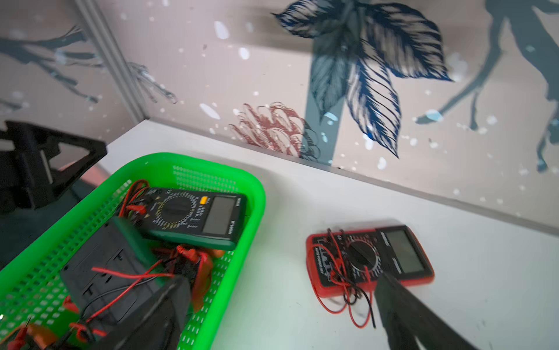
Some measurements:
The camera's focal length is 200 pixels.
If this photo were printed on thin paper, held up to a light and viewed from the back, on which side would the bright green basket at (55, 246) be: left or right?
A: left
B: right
B
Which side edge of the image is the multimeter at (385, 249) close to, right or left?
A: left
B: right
B
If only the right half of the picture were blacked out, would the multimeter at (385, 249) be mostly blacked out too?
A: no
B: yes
B
